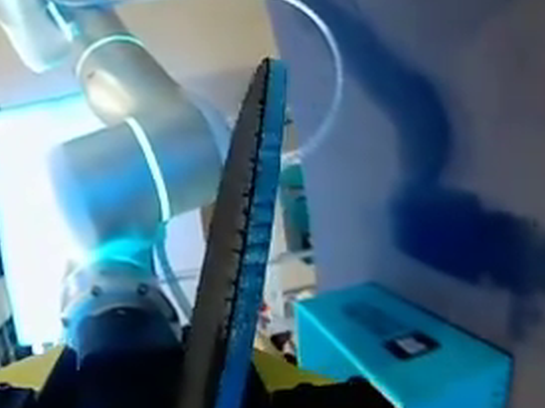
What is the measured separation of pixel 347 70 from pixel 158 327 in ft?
1.77

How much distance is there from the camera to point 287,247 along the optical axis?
196.0cm

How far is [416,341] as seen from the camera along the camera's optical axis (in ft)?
1.51

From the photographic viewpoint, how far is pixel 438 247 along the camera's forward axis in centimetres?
50.0

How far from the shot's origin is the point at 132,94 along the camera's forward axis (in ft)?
1.31

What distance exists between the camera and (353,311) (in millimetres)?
595

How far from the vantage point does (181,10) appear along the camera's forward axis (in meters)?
1.93

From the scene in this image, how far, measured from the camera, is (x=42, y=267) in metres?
1.50

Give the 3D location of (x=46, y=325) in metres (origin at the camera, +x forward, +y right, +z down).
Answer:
(1.499, -0.900, 0.518)

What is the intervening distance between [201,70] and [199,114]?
1.74 m

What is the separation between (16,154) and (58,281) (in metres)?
0.56

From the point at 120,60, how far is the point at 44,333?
4.878 feet

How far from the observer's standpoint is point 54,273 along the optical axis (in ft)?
4.98

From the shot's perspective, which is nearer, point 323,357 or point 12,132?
point 323,357

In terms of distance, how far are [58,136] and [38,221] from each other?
14.48 inches

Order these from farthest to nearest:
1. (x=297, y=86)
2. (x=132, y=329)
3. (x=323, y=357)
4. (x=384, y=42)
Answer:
(x=297, y=86) → (x=323, y=357) → (x=384, y=42) → (x=132, y=329)

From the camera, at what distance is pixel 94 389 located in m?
0.19

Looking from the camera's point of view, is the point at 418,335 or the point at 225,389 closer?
the point at 225,389

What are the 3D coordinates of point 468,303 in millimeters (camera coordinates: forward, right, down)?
(446, 235, 113)

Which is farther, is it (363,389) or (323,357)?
(323,357)

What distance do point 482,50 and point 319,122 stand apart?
48.2 cm

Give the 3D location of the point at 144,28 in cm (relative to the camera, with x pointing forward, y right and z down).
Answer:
(188.9, -60.1, -87.4)

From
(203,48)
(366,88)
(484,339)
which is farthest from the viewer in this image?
(203,48)
